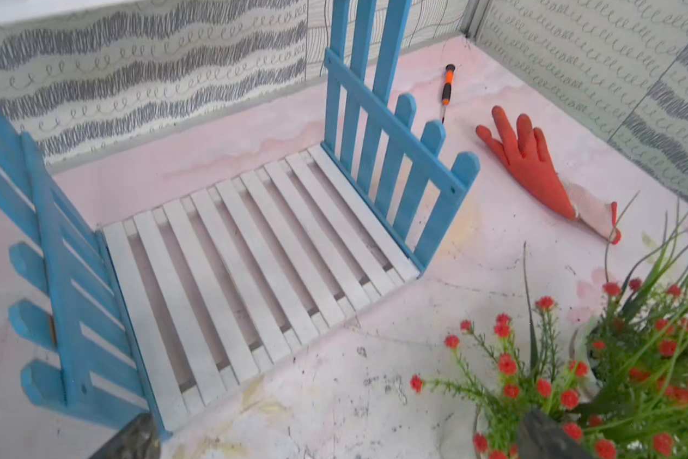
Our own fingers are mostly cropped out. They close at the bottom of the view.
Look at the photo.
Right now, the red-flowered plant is 22.1 centimetres from the gripper tips.
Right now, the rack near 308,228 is 31.8 centimetres from the gripper tips.
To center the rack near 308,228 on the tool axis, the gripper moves 3.5 centimetres to the left and 9.8 centimetres down.
